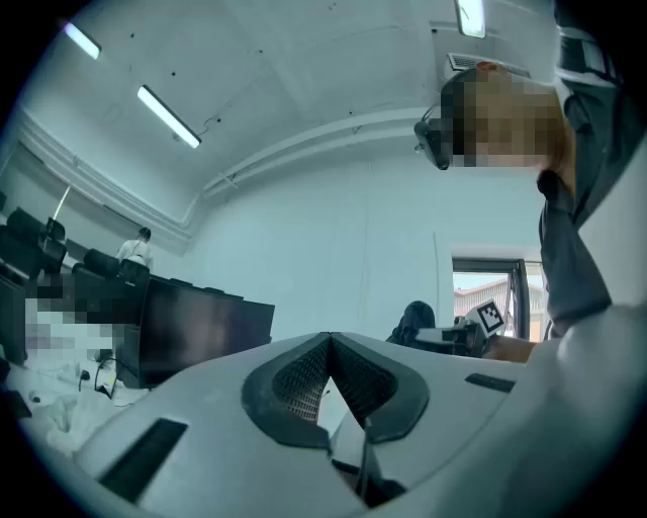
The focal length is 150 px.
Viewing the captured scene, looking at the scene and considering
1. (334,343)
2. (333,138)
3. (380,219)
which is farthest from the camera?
(333,138)

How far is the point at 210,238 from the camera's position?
2157 millimetres

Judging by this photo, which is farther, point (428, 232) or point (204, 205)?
point (204, 205)

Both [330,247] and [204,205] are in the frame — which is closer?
[330,247]

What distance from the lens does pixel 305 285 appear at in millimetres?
1202

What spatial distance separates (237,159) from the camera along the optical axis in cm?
201.4

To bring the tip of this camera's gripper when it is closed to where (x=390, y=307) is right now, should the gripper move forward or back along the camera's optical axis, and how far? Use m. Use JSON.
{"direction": "forward", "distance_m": 0.800}

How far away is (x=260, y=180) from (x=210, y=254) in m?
1.381

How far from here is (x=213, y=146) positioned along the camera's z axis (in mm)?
1743

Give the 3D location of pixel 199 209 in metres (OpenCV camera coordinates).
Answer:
(-2.340, -0.937, 2.325)

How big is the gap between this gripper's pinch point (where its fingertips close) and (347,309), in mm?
958

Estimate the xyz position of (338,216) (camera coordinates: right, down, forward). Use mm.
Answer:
(124, -390, 1325)

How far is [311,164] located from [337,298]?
1.717 metres

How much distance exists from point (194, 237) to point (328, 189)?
2687mm

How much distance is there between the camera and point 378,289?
97.8 cm

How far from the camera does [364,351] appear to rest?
0.252ft

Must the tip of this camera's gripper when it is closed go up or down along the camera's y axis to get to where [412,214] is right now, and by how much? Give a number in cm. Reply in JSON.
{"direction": "up", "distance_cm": 40.0}

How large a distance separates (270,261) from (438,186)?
1681 millimetres

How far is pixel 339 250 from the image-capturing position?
3.926 ft

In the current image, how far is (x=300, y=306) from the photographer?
1.156 m

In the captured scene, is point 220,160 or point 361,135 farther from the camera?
point 220,160

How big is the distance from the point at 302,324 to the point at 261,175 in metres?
2.312

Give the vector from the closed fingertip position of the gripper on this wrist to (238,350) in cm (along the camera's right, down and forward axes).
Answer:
(-37.4, 33.4, 43.3)

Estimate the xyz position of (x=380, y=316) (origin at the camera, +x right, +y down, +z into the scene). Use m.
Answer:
(0.362, 0.363, 0.913)

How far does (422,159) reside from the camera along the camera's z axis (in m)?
1.203

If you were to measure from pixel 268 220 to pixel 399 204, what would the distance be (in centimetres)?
139.4

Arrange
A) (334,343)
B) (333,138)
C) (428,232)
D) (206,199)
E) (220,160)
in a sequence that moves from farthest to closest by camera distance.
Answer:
(206,199), (220,160), (333,138), (428,232), (334,343)
